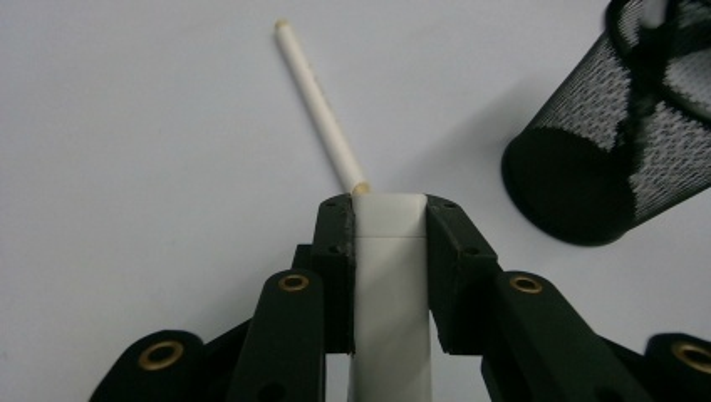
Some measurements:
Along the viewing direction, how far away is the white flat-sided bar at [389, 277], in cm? About 9 centimeters from the camera.
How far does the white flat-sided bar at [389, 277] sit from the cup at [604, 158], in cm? Just about 14 centimeters.
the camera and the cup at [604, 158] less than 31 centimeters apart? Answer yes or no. yes
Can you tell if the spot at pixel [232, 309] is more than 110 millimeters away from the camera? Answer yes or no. yes
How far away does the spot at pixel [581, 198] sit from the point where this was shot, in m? Close to 0.18 meters.
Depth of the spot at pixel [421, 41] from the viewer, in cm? The spot at pixel [421, 41] sits about 28 centimeters away.
